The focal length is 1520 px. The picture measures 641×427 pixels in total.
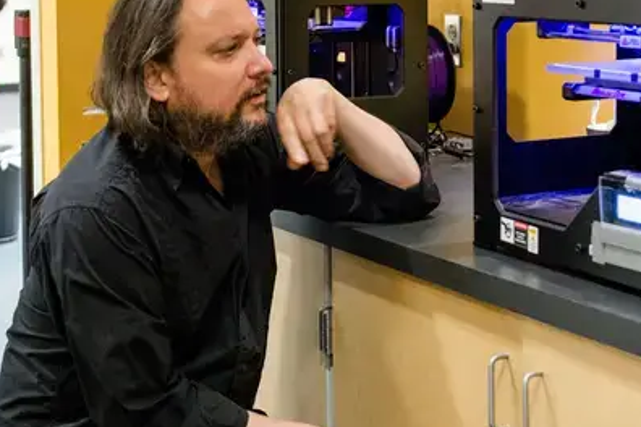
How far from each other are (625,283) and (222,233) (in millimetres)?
612

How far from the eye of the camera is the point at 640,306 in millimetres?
1816

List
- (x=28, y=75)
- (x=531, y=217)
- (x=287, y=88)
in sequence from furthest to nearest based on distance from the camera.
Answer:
(x=28, y=75), (x=287, y=88), (x=531, y=217)

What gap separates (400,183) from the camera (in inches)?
92.1

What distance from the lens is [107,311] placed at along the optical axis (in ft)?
6.81

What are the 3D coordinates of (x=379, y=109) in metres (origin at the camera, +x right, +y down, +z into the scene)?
(0.10, -0.18, 2.67)

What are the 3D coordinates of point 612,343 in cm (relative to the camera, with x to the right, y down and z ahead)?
(34, 15, 180)

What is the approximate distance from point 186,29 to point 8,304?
3.18 m

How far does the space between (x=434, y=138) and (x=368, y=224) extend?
2.72 ft

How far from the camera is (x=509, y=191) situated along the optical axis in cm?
219

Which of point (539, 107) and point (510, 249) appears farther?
point (539, 107)

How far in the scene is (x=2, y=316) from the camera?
5045mm

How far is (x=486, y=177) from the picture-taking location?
216cm

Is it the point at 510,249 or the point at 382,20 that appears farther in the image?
the point at 382,20

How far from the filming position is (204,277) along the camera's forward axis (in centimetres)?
218

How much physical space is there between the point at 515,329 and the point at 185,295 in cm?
48

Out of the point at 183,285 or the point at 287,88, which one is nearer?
the point at 183,285

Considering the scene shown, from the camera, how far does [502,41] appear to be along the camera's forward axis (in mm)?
2145

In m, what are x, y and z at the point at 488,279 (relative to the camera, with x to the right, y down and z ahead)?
(0.22, 0.09, 2.02)

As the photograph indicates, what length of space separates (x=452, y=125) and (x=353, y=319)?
0.98 meters

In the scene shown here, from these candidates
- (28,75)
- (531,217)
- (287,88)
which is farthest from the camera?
(28,75)

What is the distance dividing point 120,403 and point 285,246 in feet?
1.91

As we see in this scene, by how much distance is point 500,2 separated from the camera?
6.86 ft
